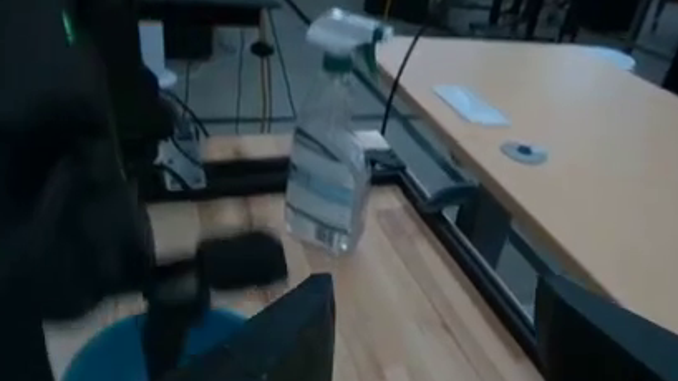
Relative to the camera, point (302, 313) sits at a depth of 0.085 meters.
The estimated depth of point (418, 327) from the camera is 0.550 meters.
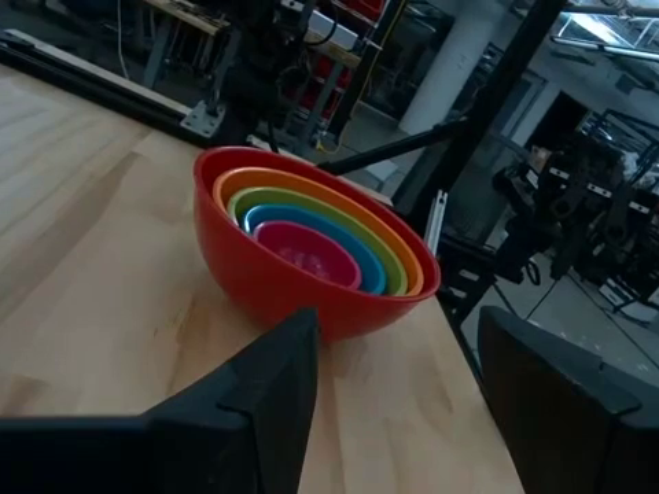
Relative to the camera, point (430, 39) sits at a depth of 4.741 meters.
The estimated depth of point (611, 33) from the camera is 4.539 meters.
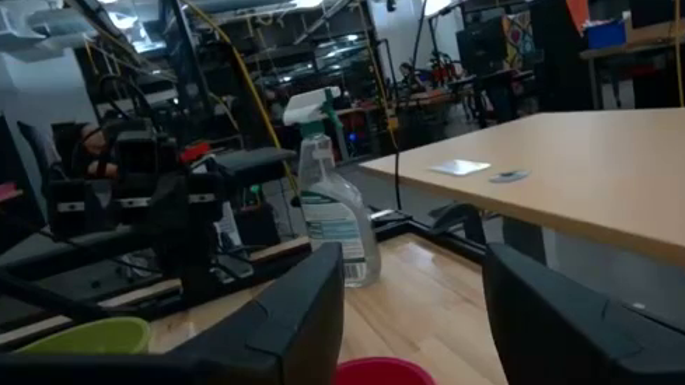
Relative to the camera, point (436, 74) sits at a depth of 5.016 meters.
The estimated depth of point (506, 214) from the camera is 0.726 meters.
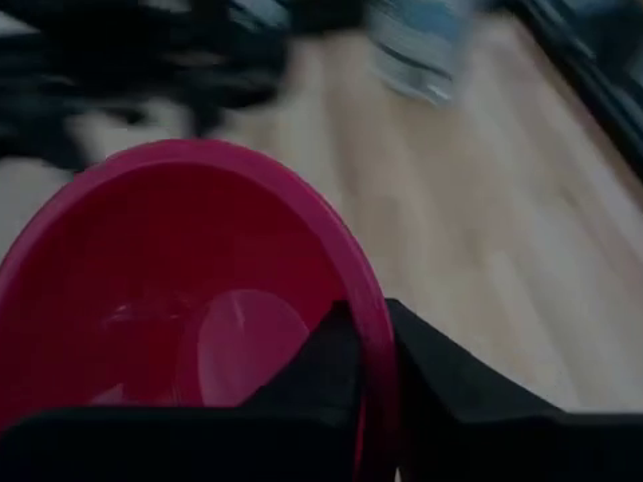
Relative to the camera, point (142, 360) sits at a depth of 0.139 meters.
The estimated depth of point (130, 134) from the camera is 0.428 meters.
